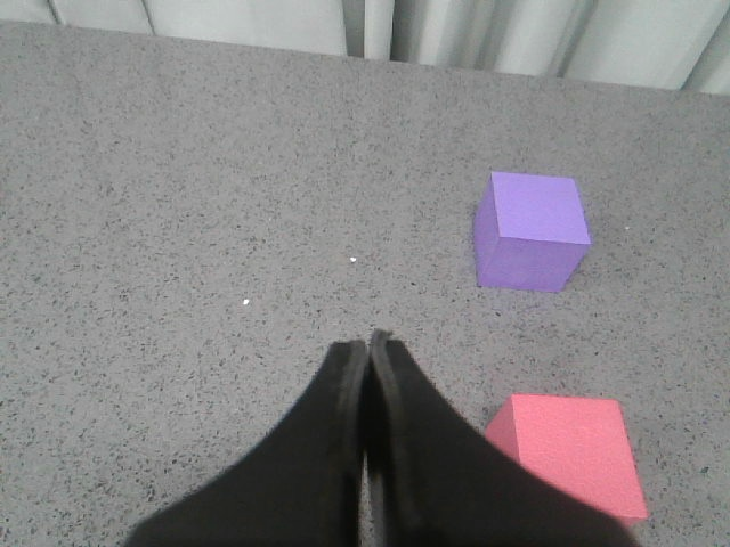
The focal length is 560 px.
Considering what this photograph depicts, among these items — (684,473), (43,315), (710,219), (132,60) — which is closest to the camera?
(684,473)

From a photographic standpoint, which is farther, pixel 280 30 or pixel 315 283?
pixel 280 30

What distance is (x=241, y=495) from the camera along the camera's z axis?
64 millimetres

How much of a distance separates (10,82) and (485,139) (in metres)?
0.438

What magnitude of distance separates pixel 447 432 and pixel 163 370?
0.316 meters

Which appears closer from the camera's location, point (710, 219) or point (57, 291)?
point (57, 291)

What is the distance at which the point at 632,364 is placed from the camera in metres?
0.386

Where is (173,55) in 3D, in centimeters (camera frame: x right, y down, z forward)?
(-19.0, -19.1, 55.8)

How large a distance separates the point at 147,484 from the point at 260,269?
15.7 centimetres

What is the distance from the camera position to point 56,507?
0.307 m

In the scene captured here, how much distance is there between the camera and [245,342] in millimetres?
375

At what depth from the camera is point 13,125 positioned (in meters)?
0.481

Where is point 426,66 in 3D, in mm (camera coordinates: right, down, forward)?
(62, -187, 578)

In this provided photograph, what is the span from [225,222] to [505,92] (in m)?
0.311

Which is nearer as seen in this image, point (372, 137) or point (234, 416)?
point (234, 416)

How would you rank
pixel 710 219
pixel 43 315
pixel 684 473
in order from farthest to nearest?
pixel 710 219, pixel 43 315, pixel 684 473

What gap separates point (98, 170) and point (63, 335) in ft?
0.496

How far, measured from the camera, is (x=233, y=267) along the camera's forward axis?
1.347ft

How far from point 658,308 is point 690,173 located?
164mm

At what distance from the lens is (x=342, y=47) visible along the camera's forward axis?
22.85 inches

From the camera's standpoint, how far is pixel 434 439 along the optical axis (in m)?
0.078

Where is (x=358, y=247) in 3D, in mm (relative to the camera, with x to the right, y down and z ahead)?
(-6, 0, 430)

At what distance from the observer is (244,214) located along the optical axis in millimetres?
441
